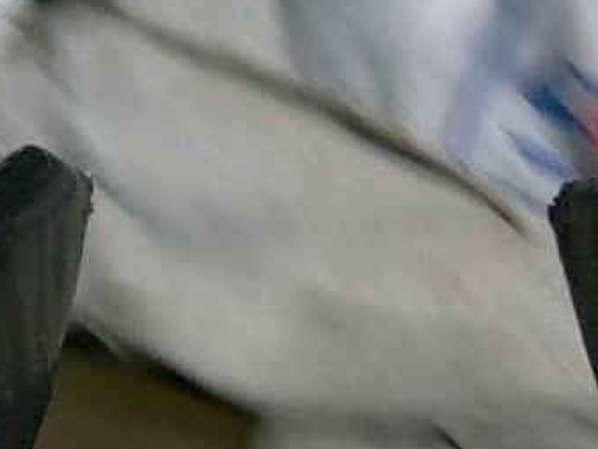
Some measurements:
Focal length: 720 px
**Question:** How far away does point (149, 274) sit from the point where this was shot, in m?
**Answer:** 0.171 meters

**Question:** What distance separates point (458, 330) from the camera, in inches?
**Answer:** 7.3 inches

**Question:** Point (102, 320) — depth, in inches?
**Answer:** 6.8 inches

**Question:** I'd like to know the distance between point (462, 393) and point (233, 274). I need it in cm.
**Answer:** 6.2 centimeters

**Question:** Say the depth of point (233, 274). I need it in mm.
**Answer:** 176 millimeters

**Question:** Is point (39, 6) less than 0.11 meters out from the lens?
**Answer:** no

